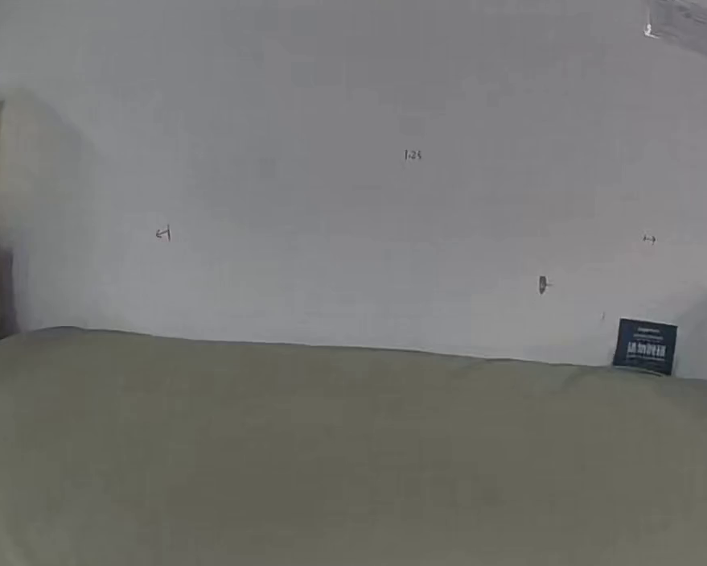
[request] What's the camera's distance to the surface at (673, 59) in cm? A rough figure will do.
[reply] Estimated at 93 centimetres.
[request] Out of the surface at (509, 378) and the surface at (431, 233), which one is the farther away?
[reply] The surface at (431, 233) sits farther back.
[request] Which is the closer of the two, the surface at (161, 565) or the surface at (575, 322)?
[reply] The surface at (161, 565), by the look of it.
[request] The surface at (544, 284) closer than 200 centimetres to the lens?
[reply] Yes
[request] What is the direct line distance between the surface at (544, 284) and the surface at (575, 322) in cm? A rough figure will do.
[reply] It's about 13 centimetres.
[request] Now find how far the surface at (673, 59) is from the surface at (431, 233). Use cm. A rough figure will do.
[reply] They're about 81 centimetres apart.
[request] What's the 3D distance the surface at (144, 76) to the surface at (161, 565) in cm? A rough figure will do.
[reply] Straight line: 124 centimetres.
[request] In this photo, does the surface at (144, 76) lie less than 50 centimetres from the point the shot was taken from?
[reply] No
